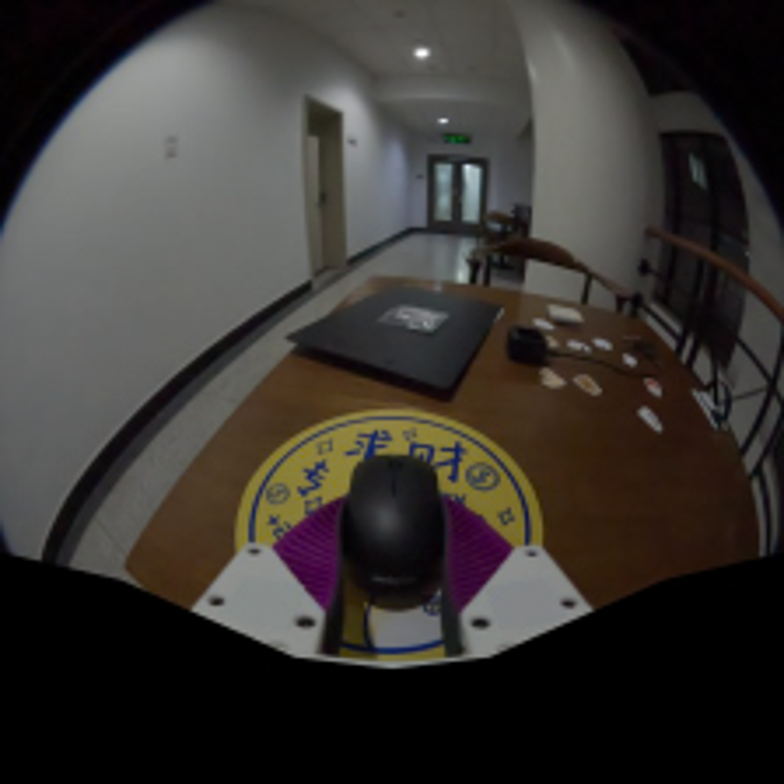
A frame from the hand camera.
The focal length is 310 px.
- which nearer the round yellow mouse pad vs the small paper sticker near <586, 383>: The round yellow mouse pad.
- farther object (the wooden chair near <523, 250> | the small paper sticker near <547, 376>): The wooden chair.
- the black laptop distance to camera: 40 centimeters.
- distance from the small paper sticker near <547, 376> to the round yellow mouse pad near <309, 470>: 30 centimeters.
